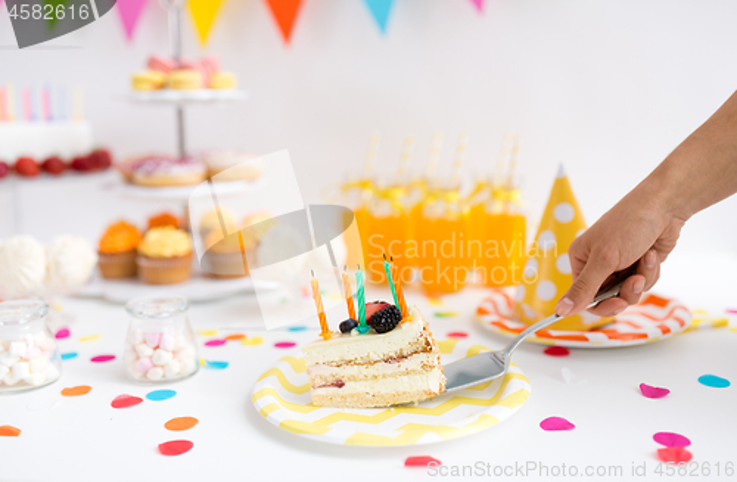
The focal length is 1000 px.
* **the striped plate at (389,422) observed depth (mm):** 802
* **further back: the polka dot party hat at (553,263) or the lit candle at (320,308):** polka dot party hat
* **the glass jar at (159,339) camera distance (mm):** 888
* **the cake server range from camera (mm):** 868
